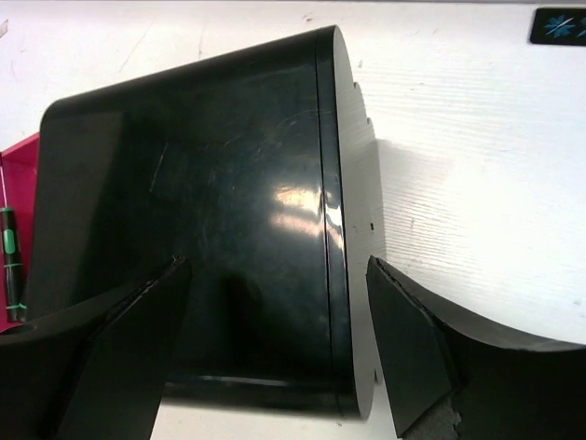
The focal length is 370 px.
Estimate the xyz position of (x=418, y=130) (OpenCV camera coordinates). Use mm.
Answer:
(114, -81, 329)

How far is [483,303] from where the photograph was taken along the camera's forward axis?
0.292m

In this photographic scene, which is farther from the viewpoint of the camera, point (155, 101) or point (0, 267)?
point (0, 267)

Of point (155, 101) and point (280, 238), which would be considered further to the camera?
point (155, 101)

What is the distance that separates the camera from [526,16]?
1.029 feet

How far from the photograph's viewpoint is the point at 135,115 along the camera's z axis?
0.655ft

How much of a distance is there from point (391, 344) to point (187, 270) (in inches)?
3.23

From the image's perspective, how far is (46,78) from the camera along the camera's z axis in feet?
1.678

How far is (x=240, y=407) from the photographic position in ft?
0.553

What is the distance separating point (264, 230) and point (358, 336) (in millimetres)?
61

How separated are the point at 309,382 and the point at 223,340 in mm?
42

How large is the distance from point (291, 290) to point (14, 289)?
27.8cm

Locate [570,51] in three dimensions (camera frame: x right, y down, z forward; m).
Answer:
(0.228, -0.138, 0.299)

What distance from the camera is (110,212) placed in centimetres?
19.5

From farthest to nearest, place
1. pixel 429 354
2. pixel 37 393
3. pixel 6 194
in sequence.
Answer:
pixel 6 194 > pixel 429 354 > pixel 37 393

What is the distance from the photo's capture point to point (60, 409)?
67mm

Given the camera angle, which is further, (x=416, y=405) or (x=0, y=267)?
(x=0, y=267)

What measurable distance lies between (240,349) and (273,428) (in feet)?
0.720

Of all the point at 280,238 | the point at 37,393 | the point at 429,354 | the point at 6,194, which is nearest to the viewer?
the point at 37,393

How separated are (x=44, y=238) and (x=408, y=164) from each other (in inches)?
11.08

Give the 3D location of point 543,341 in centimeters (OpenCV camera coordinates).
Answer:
(4.8, 2.3, 6.9)

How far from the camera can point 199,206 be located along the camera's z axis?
17.6 centimetres

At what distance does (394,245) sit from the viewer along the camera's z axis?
0.321 m
